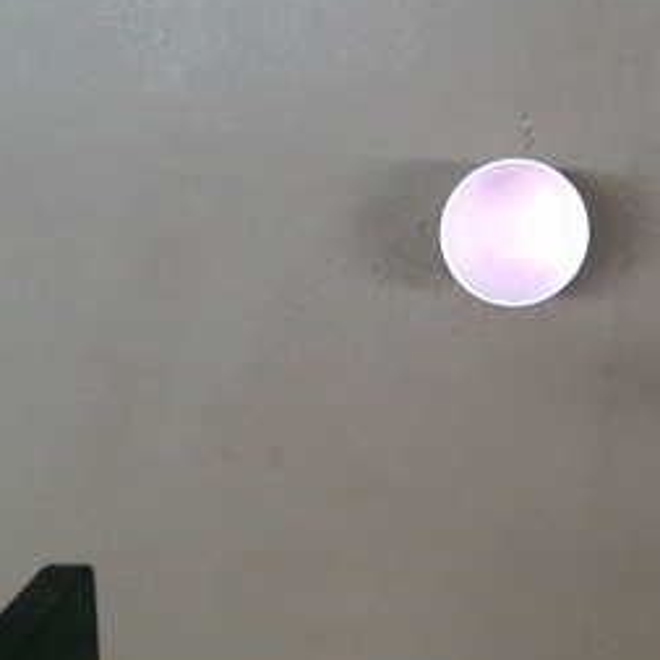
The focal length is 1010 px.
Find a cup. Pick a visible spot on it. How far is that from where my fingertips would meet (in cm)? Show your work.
Where the fingertips would meet: at (396, 631), depth ≈ 16.4 cm
Cup: at (512, 233), depth ≈ 58.2 cm
Forward = object depth - fingertip depth = 58.2 - 16.4 = 41.8 cm
Right of the fingertips ≈ 4.1 cm
Down from the fingertips ≈ -7.1 cm
Straight-line distance = √(forward² + right² + down²) = √(41.8² + 4.1² + (-7.1)²) = 42.6 cm
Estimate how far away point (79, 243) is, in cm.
62.3
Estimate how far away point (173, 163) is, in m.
0.612
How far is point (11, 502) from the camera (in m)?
0.653
